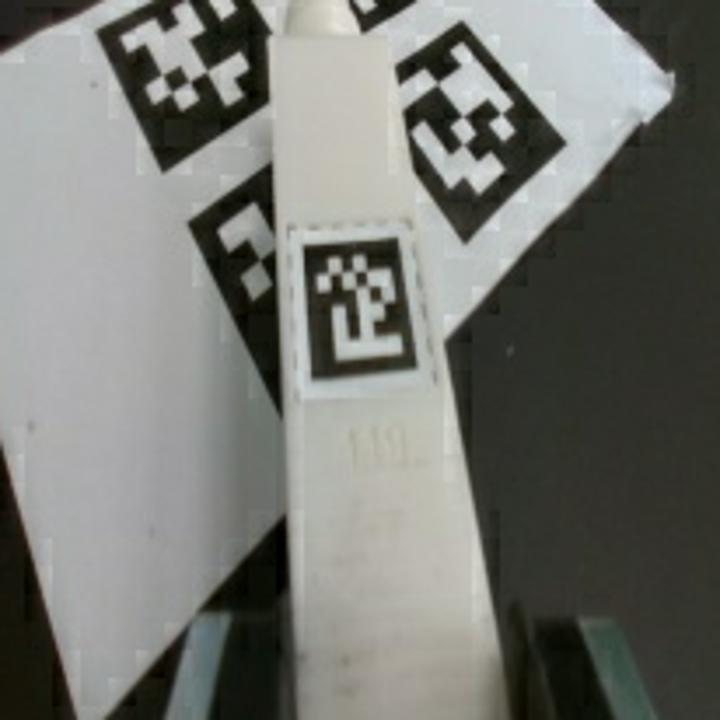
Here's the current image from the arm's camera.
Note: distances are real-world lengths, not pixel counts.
Point (686, 609) and point (512, 197): distance?
They're about 7.8 centimeters apart.
7.8 centimeters — is point (85, 599) closer than that to the camera? Yes or no?
No.
Point (686, 609) or point (512, 197), which one's closer?
Point (686, 609) is nearer.
I want to know how far point (302, 159) is from the camera.
I'd estimate 11.6 centimeters.
what is distance of point (71, 82) to the camera
17.1 centimeters, roughly.
